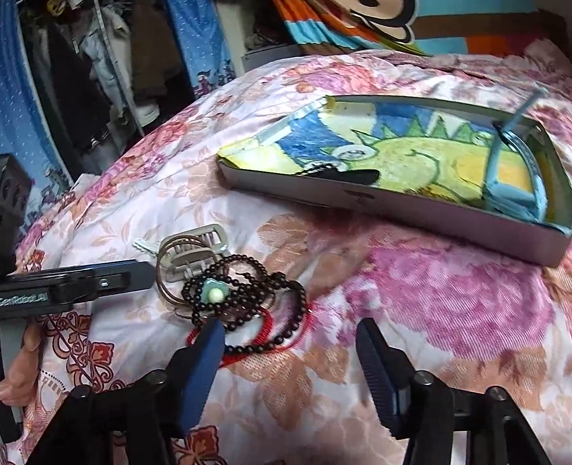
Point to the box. column 374, row 201
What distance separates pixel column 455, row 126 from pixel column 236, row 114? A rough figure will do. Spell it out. Three hundred forty-six millimetres
